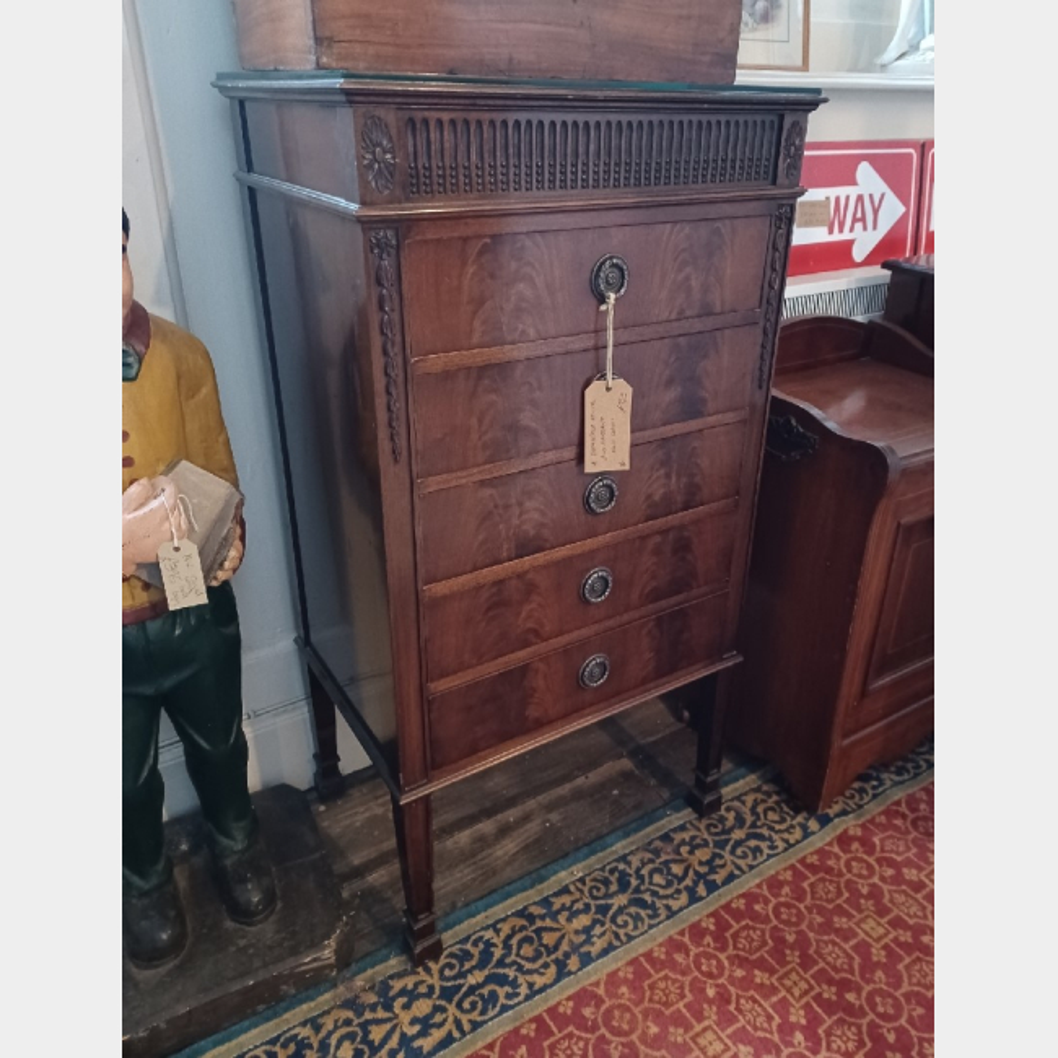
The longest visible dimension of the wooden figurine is 85 centimeters.
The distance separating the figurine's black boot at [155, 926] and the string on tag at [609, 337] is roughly 89 centimeters.
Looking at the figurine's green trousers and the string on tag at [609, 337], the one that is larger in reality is the figurine's green trousers.
